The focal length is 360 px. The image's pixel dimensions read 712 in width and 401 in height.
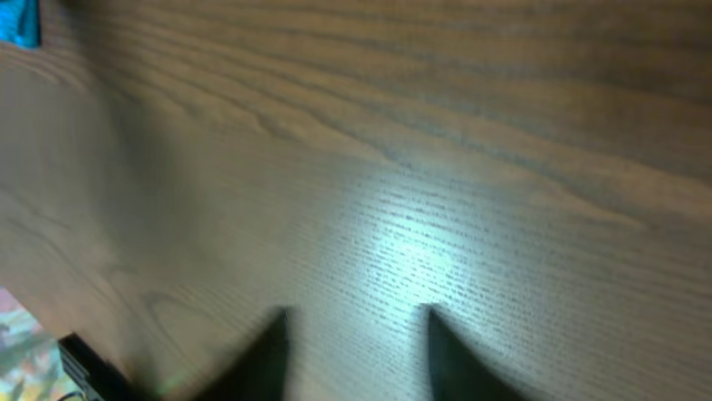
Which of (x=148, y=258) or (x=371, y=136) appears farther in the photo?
(x=148, y=258)

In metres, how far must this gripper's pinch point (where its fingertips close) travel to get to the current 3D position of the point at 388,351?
0.142

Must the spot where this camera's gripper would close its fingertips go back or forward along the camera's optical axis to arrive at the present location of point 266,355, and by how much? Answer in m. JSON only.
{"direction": "back", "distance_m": 0.025}

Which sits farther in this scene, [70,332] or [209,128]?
[70,332]

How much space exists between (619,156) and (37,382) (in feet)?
5.066

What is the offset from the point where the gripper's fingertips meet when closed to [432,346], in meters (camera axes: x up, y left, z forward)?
(-0.001, -0.019, -0.008)

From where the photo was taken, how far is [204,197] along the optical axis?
28.6cm

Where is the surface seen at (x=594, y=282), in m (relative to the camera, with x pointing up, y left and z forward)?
(-0.035, -0.102, 0.152)

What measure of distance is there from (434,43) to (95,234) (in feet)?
1.449

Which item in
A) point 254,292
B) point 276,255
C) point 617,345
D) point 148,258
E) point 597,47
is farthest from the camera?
point 148,258

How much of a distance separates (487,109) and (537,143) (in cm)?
2.5

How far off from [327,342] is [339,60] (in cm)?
18.2

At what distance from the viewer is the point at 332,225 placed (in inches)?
8.71

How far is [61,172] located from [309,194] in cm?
38.3

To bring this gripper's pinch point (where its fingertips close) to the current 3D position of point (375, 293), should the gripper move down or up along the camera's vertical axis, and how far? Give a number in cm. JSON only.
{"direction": "down", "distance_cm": 2.2}

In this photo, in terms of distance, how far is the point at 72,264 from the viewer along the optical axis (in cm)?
48.5

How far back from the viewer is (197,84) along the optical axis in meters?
0.256

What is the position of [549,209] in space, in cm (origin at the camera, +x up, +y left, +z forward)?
(-0.5, -8.4, 15.4)

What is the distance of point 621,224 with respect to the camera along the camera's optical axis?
14.1cm

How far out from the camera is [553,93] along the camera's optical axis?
143 mm

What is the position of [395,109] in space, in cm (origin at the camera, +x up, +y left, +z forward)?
(4.4, -2.1, 18.0)

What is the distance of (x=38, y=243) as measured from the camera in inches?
21.33

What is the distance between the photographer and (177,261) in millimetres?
333

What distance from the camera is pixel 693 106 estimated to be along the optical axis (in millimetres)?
122

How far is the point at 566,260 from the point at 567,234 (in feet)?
0.038

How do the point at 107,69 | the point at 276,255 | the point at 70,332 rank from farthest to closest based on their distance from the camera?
the point at 70,332 > the point at 107,69 > the point at 276,255
